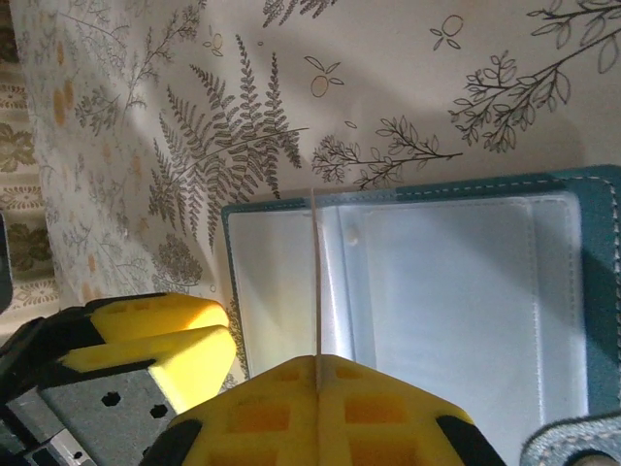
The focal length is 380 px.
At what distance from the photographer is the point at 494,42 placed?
3.91 inches

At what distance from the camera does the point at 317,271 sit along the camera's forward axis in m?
0.15

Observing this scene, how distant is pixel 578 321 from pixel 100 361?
0.507ft

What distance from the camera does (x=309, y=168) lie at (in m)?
0.15

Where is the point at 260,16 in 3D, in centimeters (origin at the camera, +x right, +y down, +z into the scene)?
(-2.2, -9.2, 15.9)

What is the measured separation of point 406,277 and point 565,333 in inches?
1.72

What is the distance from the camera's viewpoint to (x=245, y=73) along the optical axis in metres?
0.17

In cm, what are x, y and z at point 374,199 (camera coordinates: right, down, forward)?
(2.0, -1.1, 12.8)

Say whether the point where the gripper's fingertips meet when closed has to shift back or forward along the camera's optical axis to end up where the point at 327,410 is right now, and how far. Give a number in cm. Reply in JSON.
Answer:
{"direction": "back", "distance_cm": 2.7}

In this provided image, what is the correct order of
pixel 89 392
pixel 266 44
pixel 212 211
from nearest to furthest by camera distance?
pixel 89 392, pixel 266 44, pixel 212 211

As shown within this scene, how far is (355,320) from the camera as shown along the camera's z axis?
135 mm

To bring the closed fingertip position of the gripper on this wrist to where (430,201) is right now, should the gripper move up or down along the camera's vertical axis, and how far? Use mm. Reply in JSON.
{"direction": "up", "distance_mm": 45}

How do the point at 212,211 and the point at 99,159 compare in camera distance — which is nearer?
the point at 212,211

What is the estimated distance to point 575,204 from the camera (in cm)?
8.5

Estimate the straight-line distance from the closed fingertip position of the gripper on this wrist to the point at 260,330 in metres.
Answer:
0.09

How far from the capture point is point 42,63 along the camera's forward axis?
0.40 m

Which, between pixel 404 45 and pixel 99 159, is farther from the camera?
pixel 99 159

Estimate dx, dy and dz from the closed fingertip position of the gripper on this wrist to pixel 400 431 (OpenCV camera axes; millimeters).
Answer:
(13, -4, -33)

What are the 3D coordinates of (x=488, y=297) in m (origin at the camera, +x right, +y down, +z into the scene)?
(0.047, 0.017, 0.102)

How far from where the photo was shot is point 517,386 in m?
0.10

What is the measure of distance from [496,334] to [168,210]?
0.21 metres

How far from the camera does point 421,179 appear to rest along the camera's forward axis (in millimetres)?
119

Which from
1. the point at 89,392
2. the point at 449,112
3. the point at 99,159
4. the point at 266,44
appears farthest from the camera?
the point at 99,159

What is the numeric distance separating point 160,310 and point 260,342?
2.07 inches

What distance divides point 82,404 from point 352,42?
15.7 centimetres

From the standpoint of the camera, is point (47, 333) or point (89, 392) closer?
point (89, 392)

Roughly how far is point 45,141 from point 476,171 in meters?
0.50
